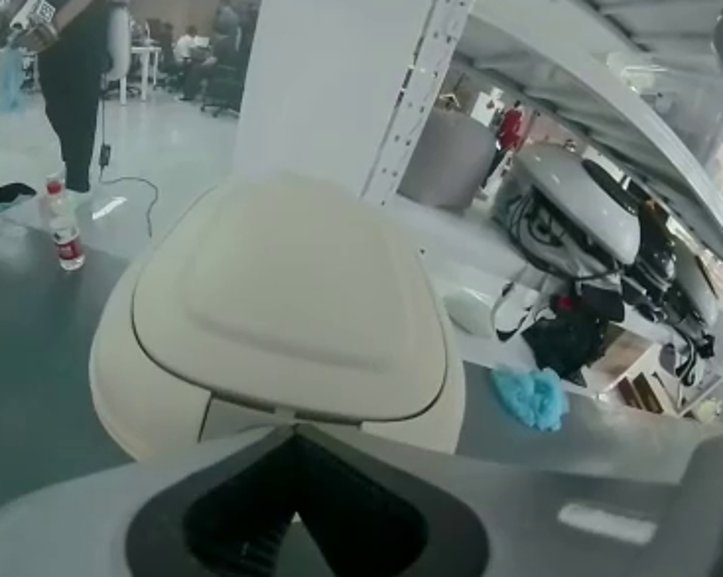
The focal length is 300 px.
Does pixel x=91, y=288 appear deeper in the image than pixel x=515, y=215? Write 1 for yes and 0 for no. Answer: 0
Does pixel x=530, y=331 appear deeper in the image than pixel x=481, y=71? Write 1 for yes and 0 for no. Answer: 1
Does pixel x=398, y=32 appear deeper in the image than pixel x=481, y=77? Write 1 for yes and 0 for no. Answer: 0
distance pixel x=481, y=77 and pixel x=481, y=71
I need it in cm. Digits only. Answer: 2.2
Find the depth of pixel x=69, y=339. I need it in cm. Digits only. Answer: 40.0
